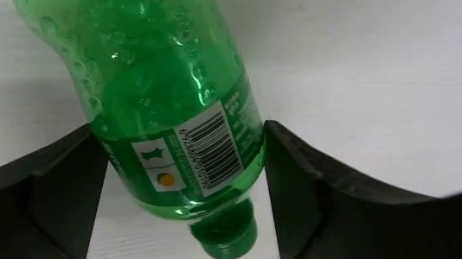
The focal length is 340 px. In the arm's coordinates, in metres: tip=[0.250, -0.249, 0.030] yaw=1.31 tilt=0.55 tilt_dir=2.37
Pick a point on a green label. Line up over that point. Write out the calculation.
Green label: at (189, 161)
Going straight down, the gripper lands at: (185, 126)
Gap right in the picture ≈ -0.008 m
Gap up in the picture ≈ 0.009 m (as if seen from straight overhead; perspective puts the point's pixel below the landing spot)
Picture right, in the arm's axes = (cos(yaw), sin(yaw)) = (cos(1.31), sin(1.31)) = (0.258, 0.966)
Picture up, in the arm's axes = (-sin(yaw), cos(yaw)) = (-0.966, 0.258)
Move = gap right × picture right + gap up × picture up = -0.008 × (0.258, 0.966) + 0.009 × (-0.966, 0.258) = (-0.011, -0.005) m
Goal = tip + move = (0.250, -0.249) + (-0.011, -0.005) = (0.239, -0.254) m
Distance to move = √((-0.011)² + (-0.005)²) = 0.012 m
Lined up before moving (within 0.02 m)? 0.012 < 0.02, so yes
